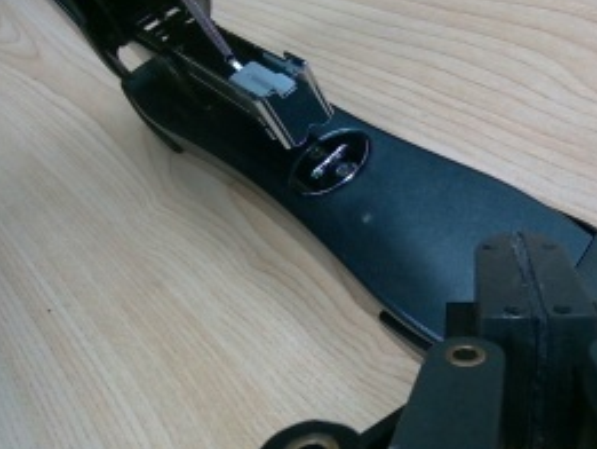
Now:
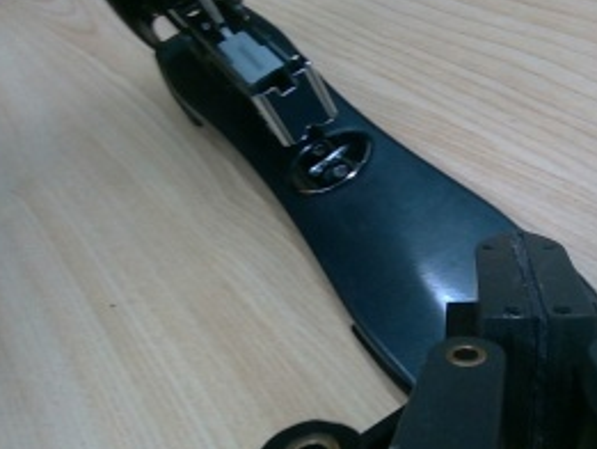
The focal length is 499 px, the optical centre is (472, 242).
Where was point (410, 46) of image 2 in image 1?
[335, 54]
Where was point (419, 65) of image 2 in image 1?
[342, 70]
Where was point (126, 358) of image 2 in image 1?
[61, 357]
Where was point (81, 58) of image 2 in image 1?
[23, 82]
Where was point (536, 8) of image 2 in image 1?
[451, 11]
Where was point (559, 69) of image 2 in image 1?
[468, 66]
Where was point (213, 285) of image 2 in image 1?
[145, 284]
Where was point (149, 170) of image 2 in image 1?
[88, 183]
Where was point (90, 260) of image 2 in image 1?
[28, 270]
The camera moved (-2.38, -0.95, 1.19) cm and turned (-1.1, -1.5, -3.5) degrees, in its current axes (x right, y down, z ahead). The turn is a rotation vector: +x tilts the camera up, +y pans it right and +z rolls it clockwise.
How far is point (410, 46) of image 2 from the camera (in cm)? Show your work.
Match in image 1: (335, 54)
Lens distortion: small
Corrected for the turn = (335, 54) rotated by (1.1, 1.5, 3.5) degrees = (360, 37)
Shift in x = 360 - 410 = -50 px
Pixels from centre = 360 - 472 = -112 px
Depth = (focal length × move right - pixels from centre × move ahead) / shift = (499 × (-2.38) - (-112) × 1.19) / (-50) = (-1187.62 - (-133.28)) / (-50) = -1054.34 / (-50) = 21.1 cm
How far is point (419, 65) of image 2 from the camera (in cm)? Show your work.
Match in image 1: (342, 70)
Lens distortion: small
Corrected for the turn = (342, 70) rotated by (1.1, 1.5, 3.5) degrees = (366, 53)
Shift in x = 366 - 419 = -53 px
Pixels from centre = 366 - 472 = -106 px
Depth = (focal length × move right - pixels from centre × move ahead) / shift = (499 × (-2.38) - (-106) × 1.19) / (-53) = (-1187.62 - (-126.14)) / (-53) = -1061.48 / (-53) = 20.0 cm
